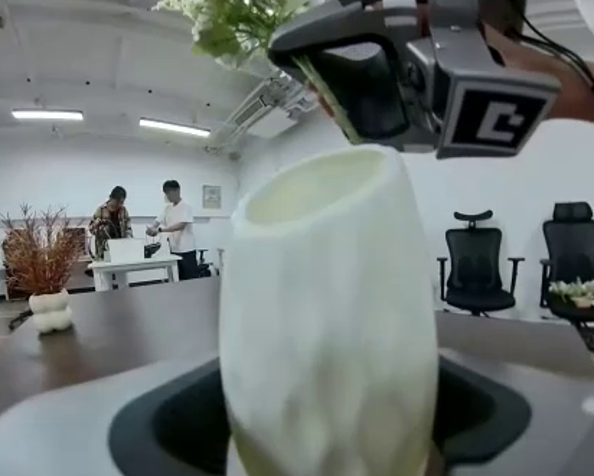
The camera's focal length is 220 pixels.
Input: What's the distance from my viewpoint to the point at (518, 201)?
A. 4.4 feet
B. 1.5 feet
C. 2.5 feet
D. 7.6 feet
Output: A
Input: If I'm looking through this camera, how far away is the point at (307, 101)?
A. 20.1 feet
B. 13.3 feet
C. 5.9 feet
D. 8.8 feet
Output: D
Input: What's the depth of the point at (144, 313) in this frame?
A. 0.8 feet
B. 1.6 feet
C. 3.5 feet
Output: B
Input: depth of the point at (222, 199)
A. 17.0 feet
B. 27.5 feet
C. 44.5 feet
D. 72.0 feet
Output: A
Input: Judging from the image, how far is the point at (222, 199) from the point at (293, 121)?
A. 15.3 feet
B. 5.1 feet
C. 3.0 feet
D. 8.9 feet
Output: D
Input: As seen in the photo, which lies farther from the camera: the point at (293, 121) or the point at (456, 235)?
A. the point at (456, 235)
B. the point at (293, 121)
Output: B
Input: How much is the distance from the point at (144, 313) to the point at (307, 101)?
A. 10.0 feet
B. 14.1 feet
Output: A
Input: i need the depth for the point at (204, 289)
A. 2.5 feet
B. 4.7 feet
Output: A
